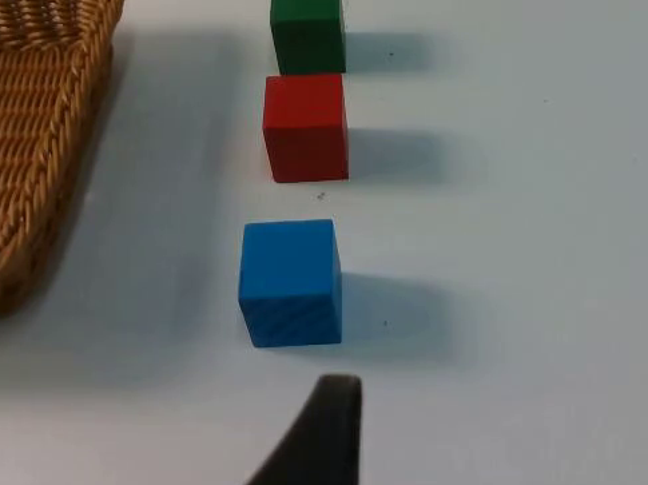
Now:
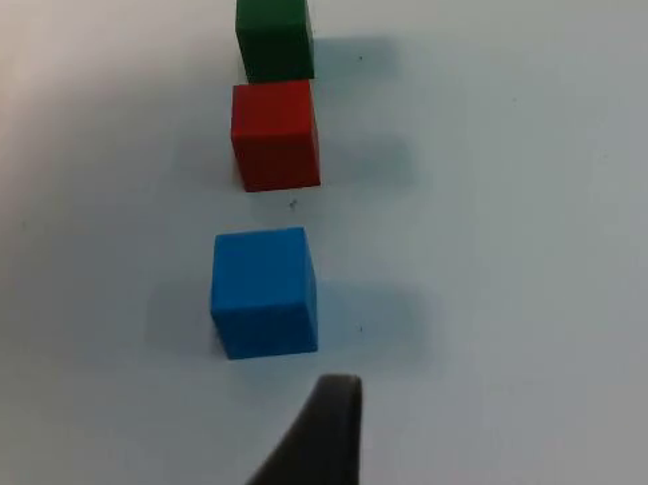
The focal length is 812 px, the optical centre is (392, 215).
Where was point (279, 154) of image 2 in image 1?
[310, 146]
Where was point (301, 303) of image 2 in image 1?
[326, 295]
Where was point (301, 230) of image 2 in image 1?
[329, 222]
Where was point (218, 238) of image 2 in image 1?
[247, 227]
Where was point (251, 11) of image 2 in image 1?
[286, 4]
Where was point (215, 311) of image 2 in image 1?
[242, 300]
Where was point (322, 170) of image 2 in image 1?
[351, 163]
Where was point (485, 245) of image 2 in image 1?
[513, 243]
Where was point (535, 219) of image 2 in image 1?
[563, 219]
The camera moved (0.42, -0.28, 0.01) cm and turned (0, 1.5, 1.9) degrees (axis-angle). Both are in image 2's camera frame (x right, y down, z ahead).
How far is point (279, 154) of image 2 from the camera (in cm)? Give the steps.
In image 1: (310, 146)
Lens distortion: small
Without the rotation = (310, 146) rotated by (0, -1.5, -1.9) degrees = (286, 149)
Disparity in x = 286 - 279 = 7 px, too small to triangulate
Depth ≈ 50.3 cm
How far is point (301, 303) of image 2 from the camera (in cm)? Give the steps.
In image 1: (326, 295)
Lens distortion: small
Without the rotation = (326, 295) rotated by (0, -1.5, -1.9) degrees = (307, 298)
Disparity in x = 307 - 301 = 6 px, too small to triangulate
Depth ≈ 41.1 cm
